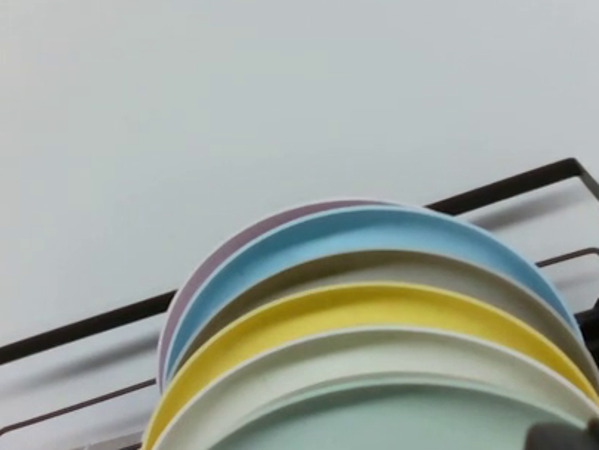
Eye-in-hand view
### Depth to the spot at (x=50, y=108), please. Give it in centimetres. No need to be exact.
53 cm

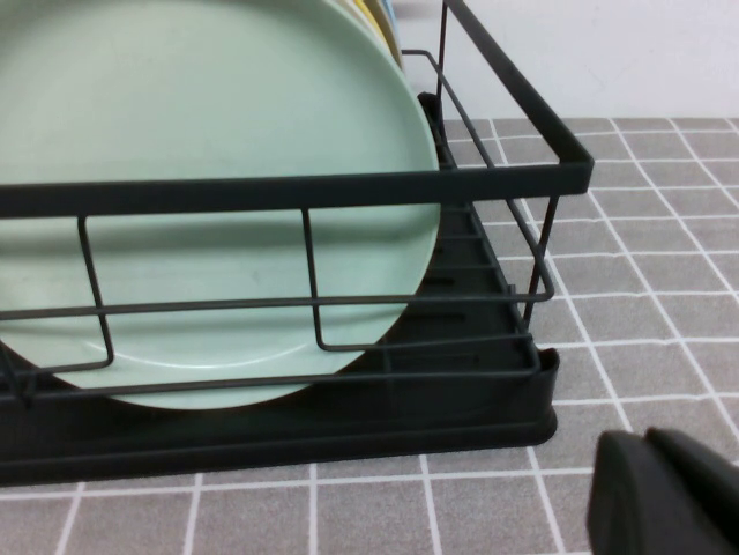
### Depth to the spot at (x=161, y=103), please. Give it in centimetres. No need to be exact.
27 cm

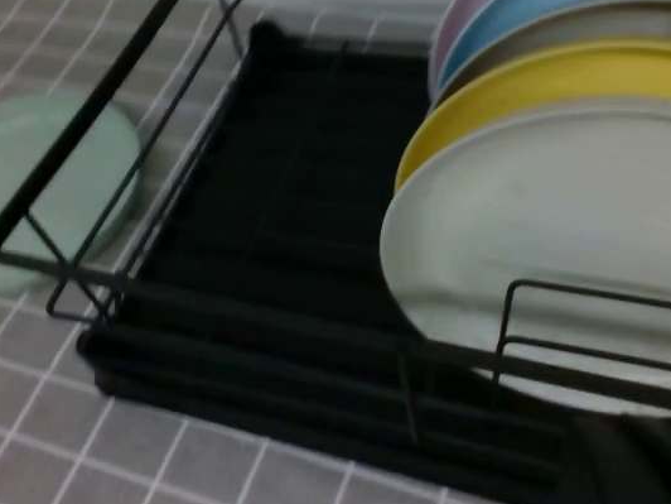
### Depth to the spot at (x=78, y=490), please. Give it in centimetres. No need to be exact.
40 cm

